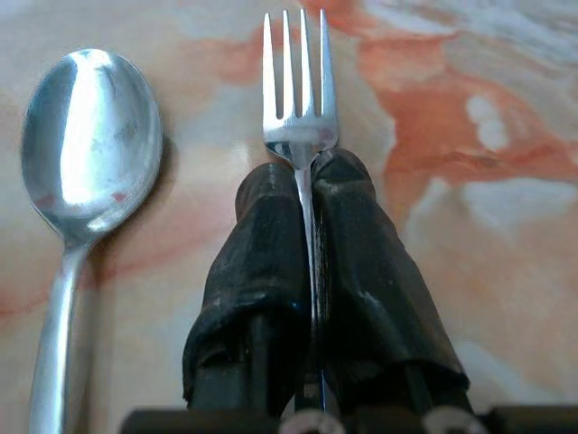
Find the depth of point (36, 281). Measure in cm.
9.6 cm
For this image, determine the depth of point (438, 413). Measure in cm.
5.7 cm
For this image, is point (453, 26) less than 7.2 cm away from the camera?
No
